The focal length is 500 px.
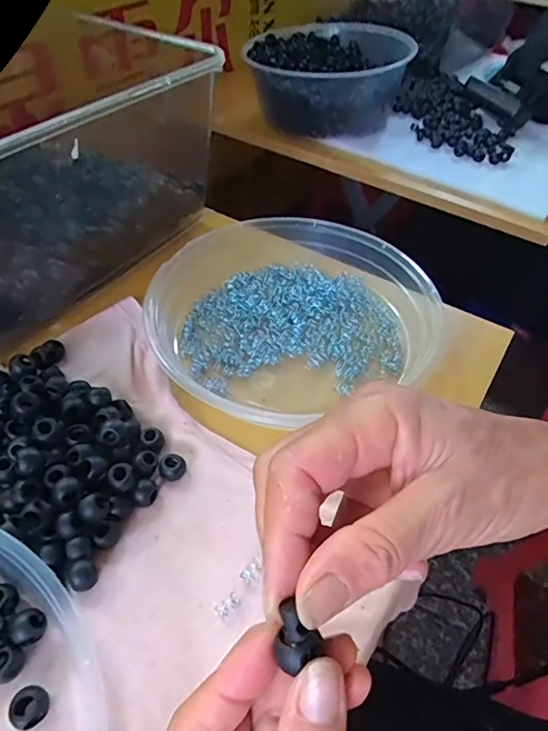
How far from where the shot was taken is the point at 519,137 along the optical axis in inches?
27.90

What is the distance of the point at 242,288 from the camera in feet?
1.328

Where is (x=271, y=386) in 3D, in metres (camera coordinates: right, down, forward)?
(-0.001, 0.015, 0.349)

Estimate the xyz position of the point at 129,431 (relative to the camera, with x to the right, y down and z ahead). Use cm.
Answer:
(-8.7, 4.0, 30.0)

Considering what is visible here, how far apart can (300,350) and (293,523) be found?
213mm

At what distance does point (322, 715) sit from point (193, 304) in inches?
11.78

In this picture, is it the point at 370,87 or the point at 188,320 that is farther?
the point at 370,87

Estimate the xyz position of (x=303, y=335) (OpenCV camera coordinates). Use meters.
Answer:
(0.022, -0.023, 0.372)

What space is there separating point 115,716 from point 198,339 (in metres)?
0.228

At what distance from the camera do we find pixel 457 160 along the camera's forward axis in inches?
25.79

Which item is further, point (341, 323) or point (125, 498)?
point (341, 323)

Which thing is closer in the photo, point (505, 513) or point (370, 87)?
point (505, 513)

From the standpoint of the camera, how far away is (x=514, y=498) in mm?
166

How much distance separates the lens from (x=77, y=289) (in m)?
0.385

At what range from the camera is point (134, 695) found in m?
0.224

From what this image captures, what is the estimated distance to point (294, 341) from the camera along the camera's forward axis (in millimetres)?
368

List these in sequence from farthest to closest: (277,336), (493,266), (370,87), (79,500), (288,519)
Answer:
1. (493,266)
2. (370,87)
3. (277,336)
4. (79,500)
5. (288,519)

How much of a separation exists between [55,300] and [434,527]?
1.033 ft

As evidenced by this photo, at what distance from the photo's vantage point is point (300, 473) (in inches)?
6.46

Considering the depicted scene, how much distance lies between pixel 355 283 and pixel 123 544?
0.262 meters

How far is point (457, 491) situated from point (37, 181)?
42.2 cm

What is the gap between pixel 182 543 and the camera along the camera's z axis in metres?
0.272

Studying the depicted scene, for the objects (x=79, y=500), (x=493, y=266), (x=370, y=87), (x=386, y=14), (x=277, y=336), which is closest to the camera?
(x=79, y=500)
